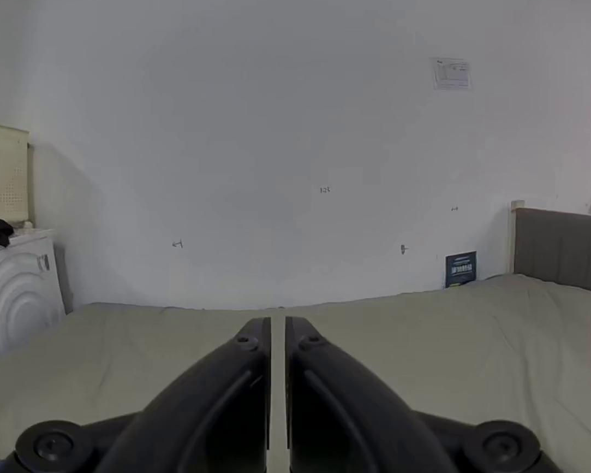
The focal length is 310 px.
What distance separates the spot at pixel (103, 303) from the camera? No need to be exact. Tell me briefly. 4 feet or so.
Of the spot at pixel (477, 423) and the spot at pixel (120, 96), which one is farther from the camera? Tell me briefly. The more distant is the spot at pixel (120, 96).
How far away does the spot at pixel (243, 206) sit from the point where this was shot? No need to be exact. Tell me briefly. Roughly 4 feet from the viewpoint.
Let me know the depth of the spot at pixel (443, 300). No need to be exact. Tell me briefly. 4 feet or so.
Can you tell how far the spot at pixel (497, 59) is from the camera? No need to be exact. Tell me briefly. Depth: 4 feet.
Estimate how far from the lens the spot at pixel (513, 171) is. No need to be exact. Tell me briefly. The spot at pixel (513, 171) sits about 4 feet away.
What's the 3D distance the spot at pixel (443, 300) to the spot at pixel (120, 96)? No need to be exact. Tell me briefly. Somewhere around 5 feet.
